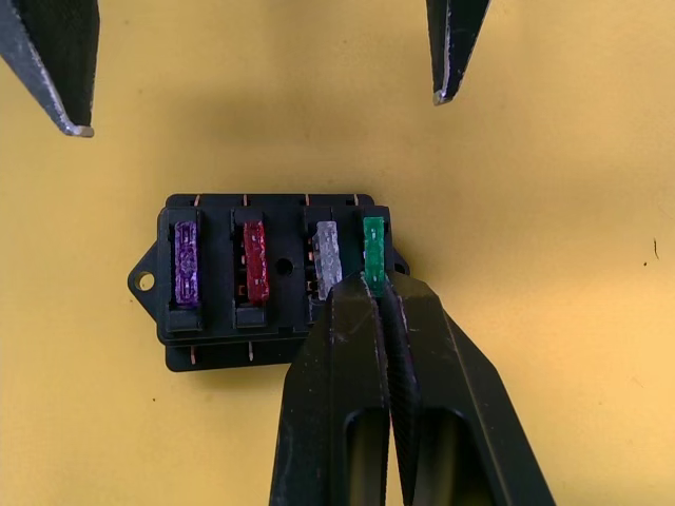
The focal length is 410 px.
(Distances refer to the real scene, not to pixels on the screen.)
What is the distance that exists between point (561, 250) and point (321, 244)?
8.4 centimetres

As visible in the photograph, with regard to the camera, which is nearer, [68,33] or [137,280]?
[68,33]

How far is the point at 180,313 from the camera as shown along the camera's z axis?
106 millimetres

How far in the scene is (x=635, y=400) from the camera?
0.131m

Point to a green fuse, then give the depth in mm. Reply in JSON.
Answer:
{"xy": [372, 245], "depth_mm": 99}

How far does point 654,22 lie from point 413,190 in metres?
0.113

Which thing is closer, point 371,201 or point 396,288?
point 396,288

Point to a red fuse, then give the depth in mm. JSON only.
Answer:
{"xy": [256, 247], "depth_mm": 113}

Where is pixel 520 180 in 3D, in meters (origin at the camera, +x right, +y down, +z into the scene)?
(0.062, -0.023, 0.141)

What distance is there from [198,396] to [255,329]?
33mm

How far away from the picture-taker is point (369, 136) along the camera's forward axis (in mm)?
140

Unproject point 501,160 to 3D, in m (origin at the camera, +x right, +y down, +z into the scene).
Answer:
(0.055, -0.030, 0.141)

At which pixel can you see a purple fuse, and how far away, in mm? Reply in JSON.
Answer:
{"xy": [187, 249], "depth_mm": 109}

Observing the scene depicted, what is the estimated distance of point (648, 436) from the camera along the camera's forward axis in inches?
5.11

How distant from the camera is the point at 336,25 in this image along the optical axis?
0.144 meters

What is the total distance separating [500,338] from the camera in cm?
13.3

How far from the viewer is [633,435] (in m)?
0.130

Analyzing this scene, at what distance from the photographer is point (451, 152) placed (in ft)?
0.460

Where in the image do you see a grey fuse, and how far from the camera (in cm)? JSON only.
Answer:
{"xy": [327, 251], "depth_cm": 11.5}

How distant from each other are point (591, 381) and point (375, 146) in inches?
4.07
